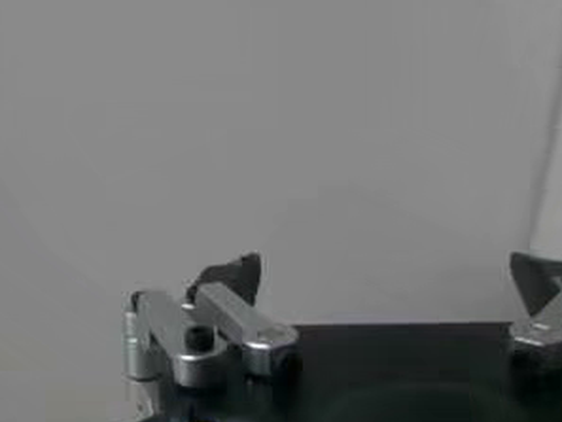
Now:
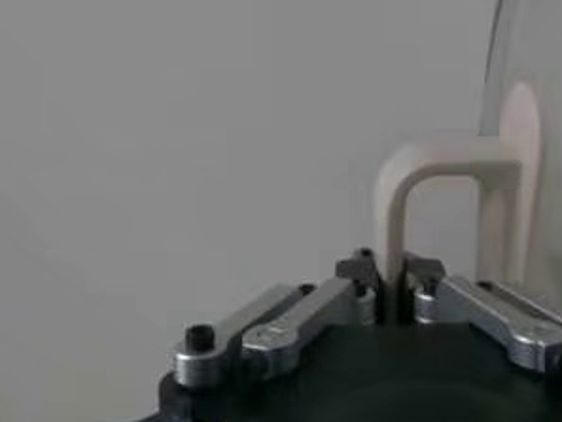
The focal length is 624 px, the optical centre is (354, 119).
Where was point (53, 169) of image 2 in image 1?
[64, 170]
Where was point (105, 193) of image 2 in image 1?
[103, 203]
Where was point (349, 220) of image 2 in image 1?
[312, 275]
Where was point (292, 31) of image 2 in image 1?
[312, 106]
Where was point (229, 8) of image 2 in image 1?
[267, 75]
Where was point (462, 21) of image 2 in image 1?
[448, 133]
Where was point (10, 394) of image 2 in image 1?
out of view
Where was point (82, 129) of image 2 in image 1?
[103, 142]
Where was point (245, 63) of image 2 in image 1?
[265, 122]
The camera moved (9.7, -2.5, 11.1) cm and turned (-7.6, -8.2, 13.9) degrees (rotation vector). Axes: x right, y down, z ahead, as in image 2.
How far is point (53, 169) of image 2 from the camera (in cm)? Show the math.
Match in image 1: (64, 170)
Lens distortion: small
Corrected for the turn = (64, 170) rotated by (7.6, 8.2, -13.9) degrees = (177, 141)
Disparity in x = 177 - 53 = 124 px
Pixels from centre = 177 - 354 = -177 px
Depth = (focal length · move right - pixels from centre · move ahead) / disparity = (624 · 9.7 - (-177) · 11.1) / 124 = (6052.8 - (-1964.7)) / 124 = 8017.5 / 124 = 64.7 cm
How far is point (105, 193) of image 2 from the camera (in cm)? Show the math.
Match in image 1: (103, 203)
Lens distortion: small
Corrected for the turn = (103, 203) rotated by (7.6, 8.2, -13.9) degrees = (220, 163)
Disparity in x = 220 - 105 = 115 px
Pixels from centre = 220 - 354 = -134 px
Depth = (focal length · move right - pixels from centre · move ahead) / disparity = (624 · 9.7 - (-134) · 11.1) / 115 = (6052.8 - (-1487.4)) / 115 = 7540.2 / 115 = 65.6 cm
